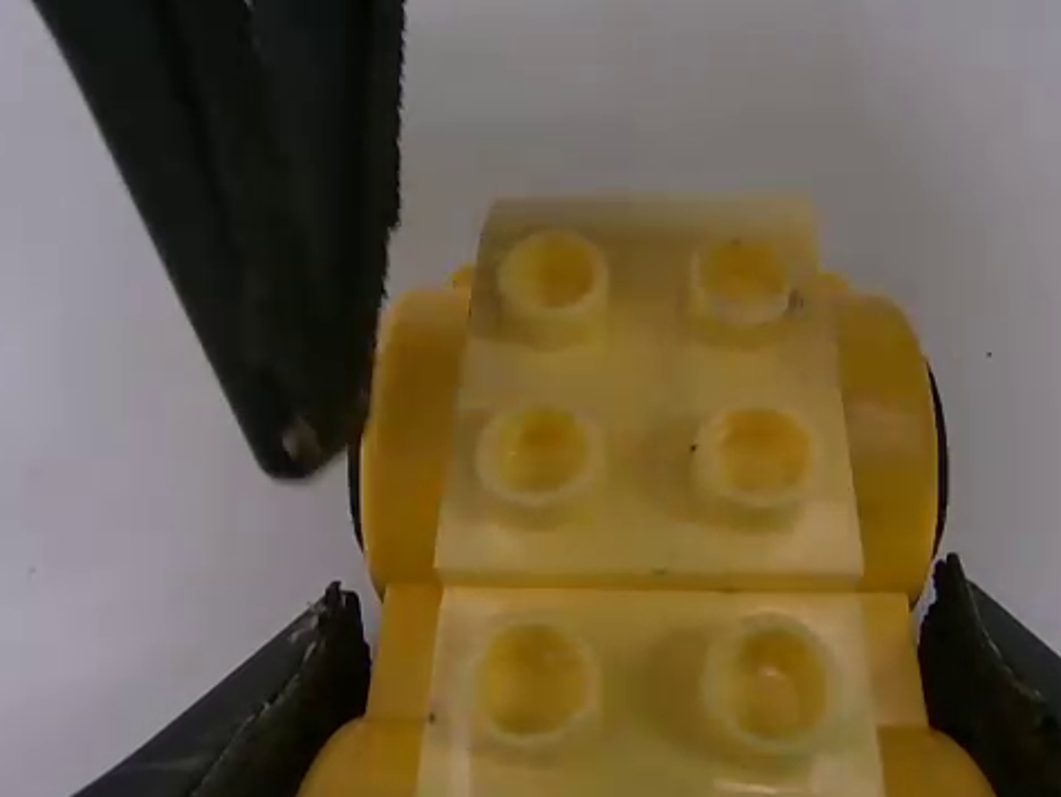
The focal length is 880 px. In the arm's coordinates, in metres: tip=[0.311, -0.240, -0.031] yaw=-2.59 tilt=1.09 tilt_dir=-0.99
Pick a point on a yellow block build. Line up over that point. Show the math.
Yellow block build: pixel (647, 429)
Going straight down, the gripper lands at: (620, 643)
Gap right in the image ~ 0.005 m
Gap up in the image ~ 0.008 m
Image right, in the arm's axes = (cos(yaw), sin(yaw)) = (cos(-2.59), sin(-2.59)) = (-0.852, -0.524)
Image up, in the arm's axes = (-sin(yaw), cos(yaw)) = (0.524, -0.852)
Move = gap right * image right + gap up * image up = 0.005 * (-0.852, -0.524) + 0.008 * (0.524, -0.852) = (0.000, -0.009) m
New position = tip + move = (0.311, -0.240) + (0.000, -0.009) = (0.311, -0.249) m
Distance to move = sqrt(0.000**2 + (-0.009)**2) = 0.009 m
Lined up before the move (within 0.02 m)? 0.009 < 0.02, so yes
